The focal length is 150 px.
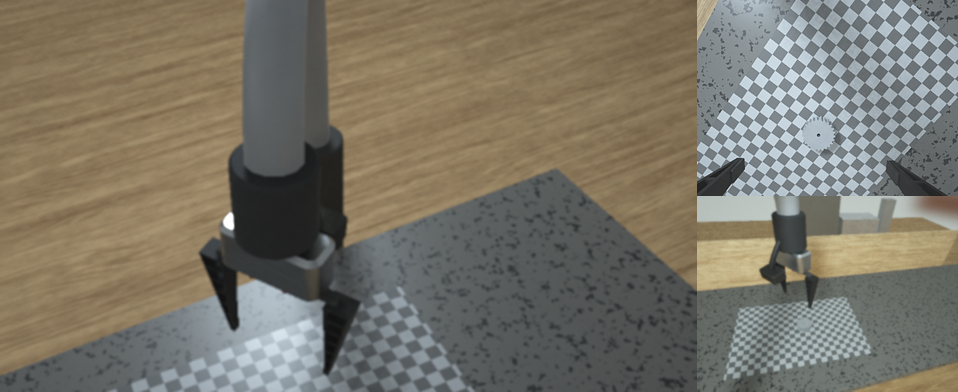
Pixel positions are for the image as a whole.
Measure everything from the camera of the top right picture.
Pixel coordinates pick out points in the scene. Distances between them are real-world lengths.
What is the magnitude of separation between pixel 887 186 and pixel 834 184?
0.294 ft

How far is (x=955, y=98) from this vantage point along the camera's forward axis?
0.243 m

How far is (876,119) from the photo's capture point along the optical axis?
0.244m

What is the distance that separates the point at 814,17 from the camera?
0.731 ft

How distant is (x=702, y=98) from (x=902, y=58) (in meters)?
0.315

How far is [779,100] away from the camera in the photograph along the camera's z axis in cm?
23.6

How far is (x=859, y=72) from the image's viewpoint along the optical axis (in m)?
0.234

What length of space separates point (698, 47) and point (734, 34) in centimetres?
6.0

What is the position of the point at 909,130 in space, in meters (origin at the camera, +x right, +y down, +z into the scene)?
(0.130, 0.052, 0.248)

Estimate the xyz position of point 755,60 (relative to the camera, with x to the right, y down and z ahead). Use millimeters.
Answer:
(-110, -57, 229)

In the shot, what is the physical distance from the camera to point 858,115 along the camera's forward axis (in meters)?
0.243

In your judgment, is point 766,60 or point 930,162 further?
point 930,162

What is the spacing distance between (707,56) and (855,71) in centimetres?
22.7

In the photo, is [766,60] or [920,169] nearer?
[766,60]

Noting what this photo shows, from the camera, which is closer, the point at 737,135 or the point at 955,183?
the point at 737,135

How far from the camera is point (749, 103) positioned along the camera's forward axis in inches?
9.29

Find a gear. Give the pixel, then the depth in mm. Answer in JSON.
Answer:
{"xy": [820, 129], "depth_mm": 225}

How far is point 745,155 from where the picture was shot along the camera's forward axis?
247 mm
